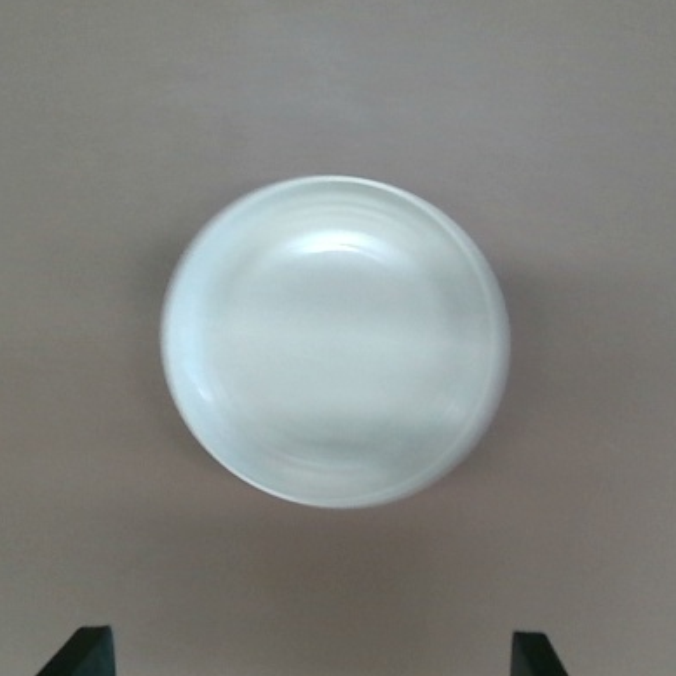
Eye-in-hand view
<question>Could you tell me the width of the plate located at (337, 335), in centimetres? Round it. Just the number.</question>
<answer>20</answer>
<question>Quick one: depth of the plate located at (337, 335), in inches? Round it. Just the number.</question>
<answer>16</answer>
